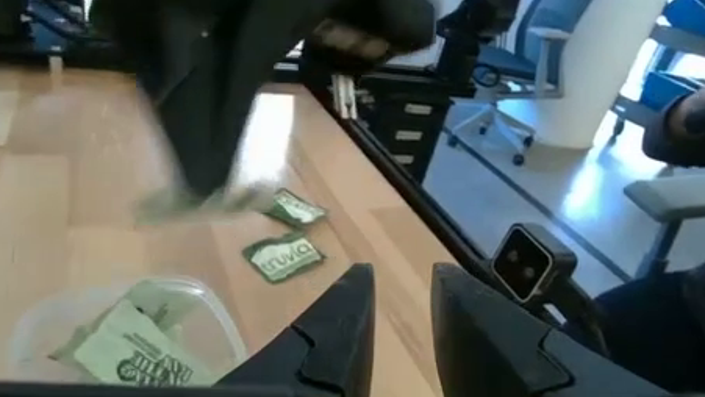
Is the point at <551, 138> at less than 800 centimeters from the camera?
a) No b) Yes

b

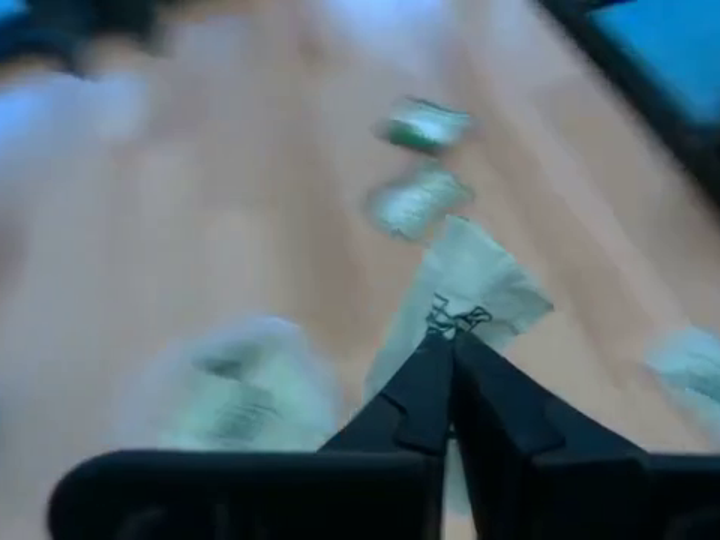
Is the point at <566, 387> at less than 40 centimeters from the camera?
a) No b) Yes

b

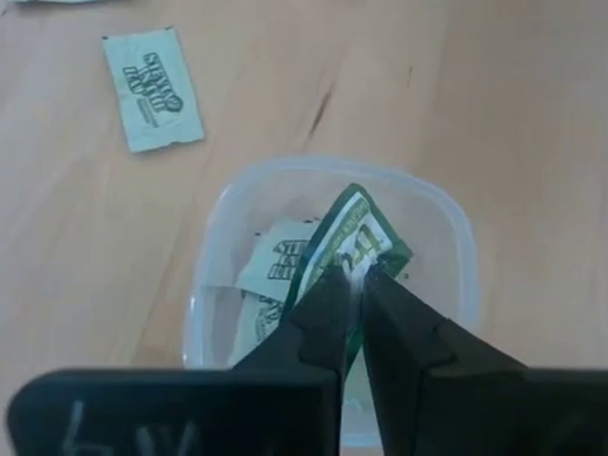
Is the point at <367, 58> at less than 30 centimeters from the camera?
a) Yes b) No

a

